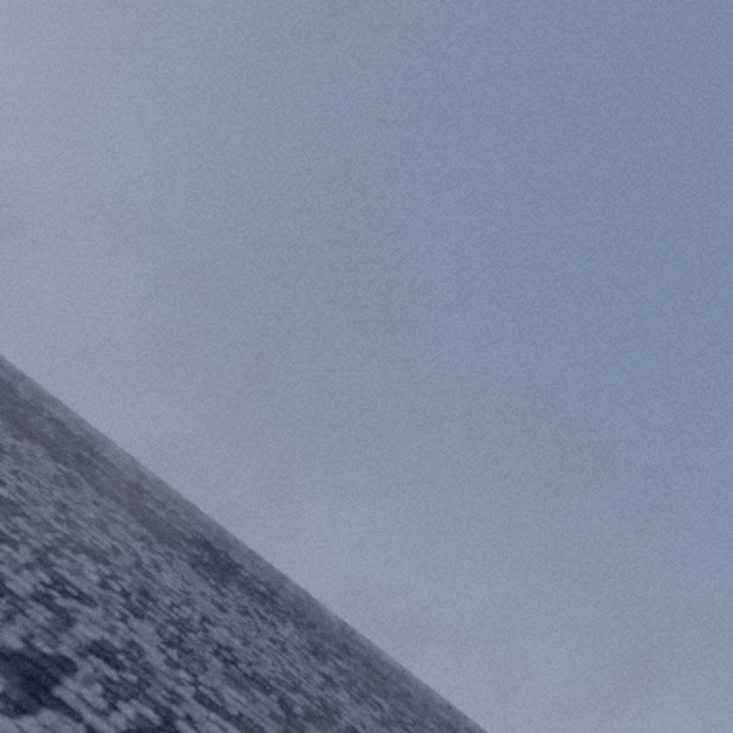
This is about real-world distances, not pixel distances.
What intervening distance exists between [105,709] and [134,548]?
305 centimetres

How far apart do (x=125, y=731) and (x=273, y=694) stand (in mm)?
2411

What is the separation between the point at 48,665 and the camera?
5.52 m

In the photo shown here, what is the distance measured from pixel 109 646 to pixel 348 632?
479cm

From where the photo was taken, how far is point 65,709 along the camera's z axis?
5.21m

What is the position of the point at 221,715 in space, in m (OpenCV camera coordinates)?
(-1.48, 3.54, 6.53)

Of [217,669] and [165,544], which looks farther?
[165,544]

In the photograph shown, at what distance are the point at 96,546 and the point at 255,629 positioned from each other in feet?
7.75

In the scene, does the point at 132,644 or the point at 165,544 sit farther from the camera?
the point at 165,544

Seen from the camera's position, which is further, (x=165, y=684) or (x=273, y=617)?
(x=273, y=617)

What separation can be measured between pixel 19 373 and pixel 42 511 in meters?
3.52

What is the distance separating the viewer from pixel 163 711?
5990 millimetres

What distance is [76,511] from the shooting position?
8254 mm

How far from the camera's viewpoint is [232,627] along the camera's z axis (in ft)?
27.1

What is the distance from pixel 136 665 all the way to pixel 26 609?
1.19m

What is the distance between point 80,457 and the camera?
383 inches

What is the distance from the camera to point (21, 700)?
499 centimetres

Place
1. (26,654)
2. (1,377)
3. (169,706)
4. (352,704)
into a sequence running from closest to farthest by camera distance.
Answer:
1. (26,654)
2. (169,706)
3. (352,704)
4. (1,377)

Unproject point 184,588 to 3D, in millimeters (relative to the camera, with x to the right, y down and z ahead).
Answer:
(-2363, 2879, 8357)

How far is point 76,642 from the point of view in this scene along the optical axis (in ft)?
19.8

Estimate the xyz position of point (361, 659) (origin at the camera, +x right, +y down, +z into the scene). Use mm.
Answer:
(-106, 4492, 9990)

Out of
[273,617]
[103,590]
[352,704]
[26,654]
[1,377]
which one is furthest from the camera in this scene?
[1,377]

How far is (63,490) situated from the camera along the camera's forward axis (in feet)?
28.0
